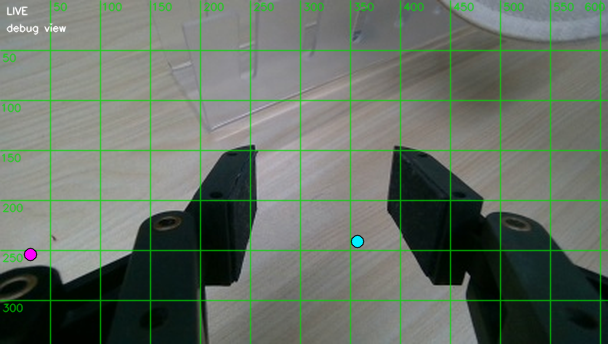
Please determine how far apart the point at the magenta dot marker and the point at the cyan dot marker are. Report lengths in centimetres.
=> 15.2 cm
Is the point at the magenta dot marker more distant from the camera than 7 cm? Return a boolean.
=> True
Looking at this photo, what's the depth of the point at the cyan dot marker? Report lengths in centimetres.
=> 15.6 cm
